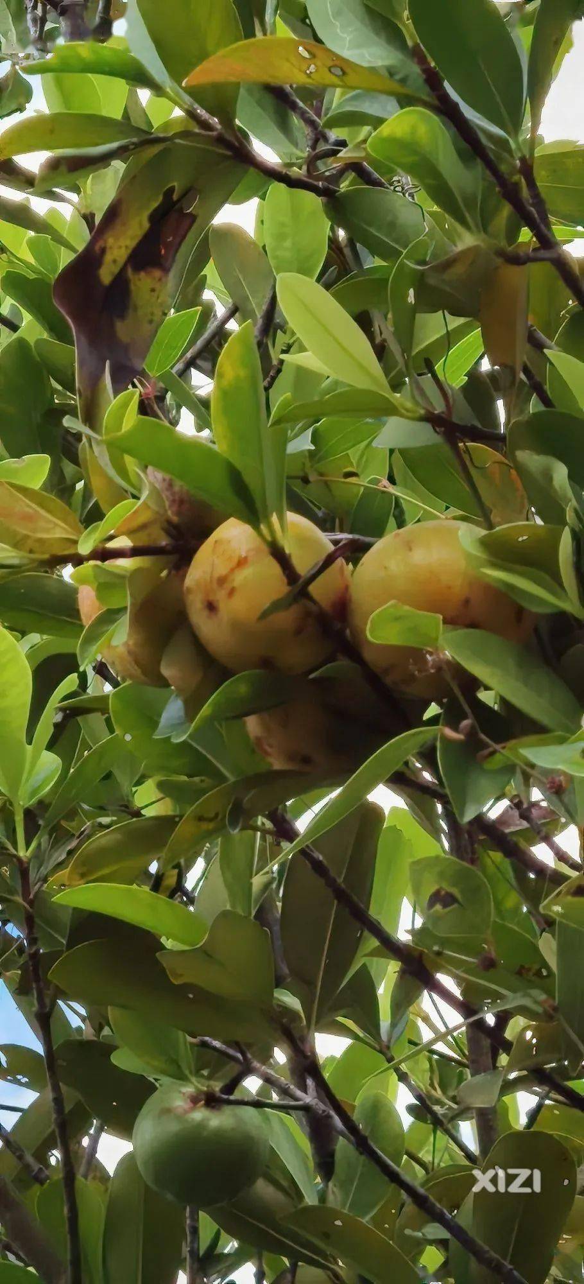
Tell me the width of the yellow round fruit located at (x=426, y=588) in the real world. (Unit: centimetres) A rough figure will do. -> 6 centimetres.
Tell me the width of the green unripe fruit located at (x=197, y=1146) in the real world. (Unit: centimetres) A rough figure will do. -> 4 centimetres.
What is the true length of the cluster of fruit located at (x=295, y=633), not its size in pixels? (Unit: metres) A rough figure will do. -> 0.14 metres.
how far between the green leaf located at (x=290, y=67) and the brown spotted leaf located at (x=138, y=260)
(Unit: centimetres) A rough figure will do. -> 9 centimetres.
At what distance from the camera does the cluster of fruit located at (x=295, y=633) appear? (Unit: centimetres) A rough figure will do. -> 51 centimetres.
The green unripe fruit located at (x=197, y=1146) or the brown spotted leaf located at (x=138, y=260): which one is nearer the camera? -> The brown spotted leaf.
